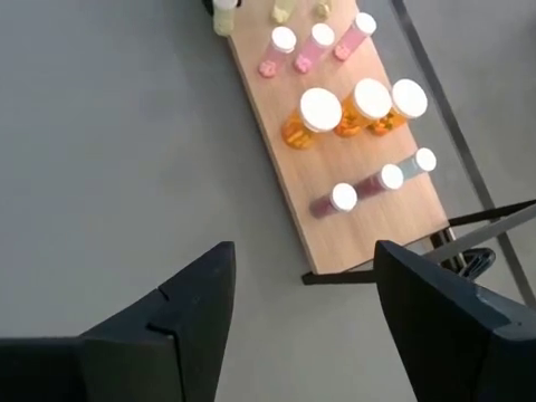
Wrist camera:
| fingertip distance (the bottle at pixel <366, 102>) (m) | 0.302 |
